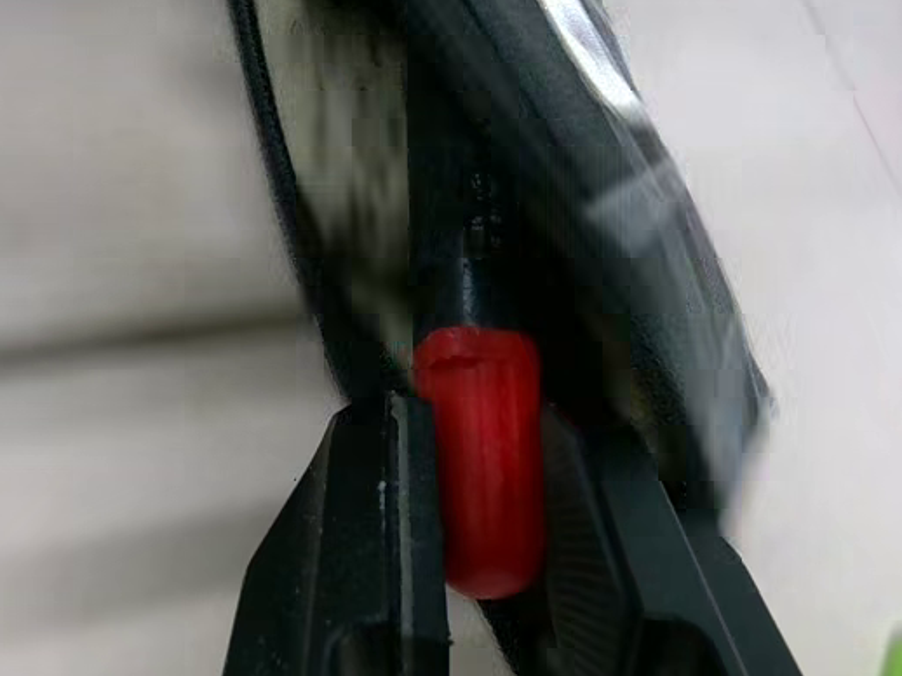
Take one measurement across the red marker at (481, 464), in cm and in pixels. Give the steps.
Real span ~ 3.3 cm
Edge pixels: (475, 327), (487, 599)
Span in the image = sqrt((487 - 475)**2 + (599 - 327)**2) = 272 px
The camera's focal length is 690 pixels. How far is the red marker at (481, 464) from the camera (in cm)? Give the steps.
Depth = focal length * real span / span in the image = 690 * 3.3 / 272 = 8.4 cm
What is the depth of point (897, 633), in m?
0.18
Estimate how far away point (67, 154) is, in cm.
12.5
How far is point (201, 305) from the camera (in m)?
0.13
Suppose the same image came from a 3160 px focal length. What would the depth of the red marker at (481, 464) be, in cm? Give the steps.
Depth = focal length * real span / span in the image = 3160 * 3.3 / 272 = 38.3 cm
